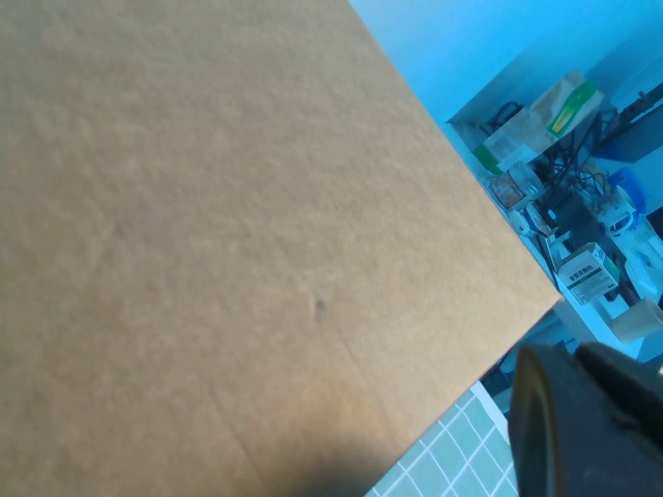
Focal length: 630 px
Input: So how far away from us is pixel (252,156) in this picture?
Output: Around 12.3 centimeters
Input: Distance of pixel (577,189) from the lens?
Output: Around 148.0 centimeters
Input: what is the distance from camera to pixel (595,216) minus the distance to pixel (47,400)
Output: Around 139.4 centimeters
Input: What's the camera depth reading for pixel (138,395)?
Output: Around 7.6 centimeters
